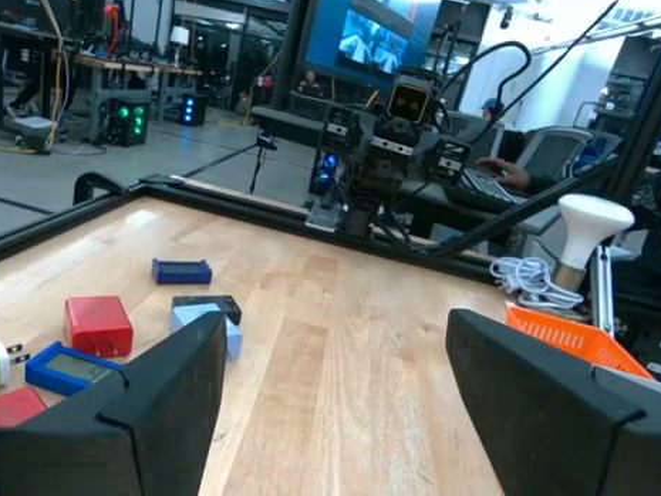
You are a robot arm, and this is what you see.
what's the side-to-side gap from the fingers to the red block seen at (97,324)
16.6cm to the left

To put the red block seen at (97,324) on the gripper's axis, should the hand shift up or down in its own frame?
down

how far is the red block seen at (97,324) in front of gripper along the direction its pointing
22.5cm

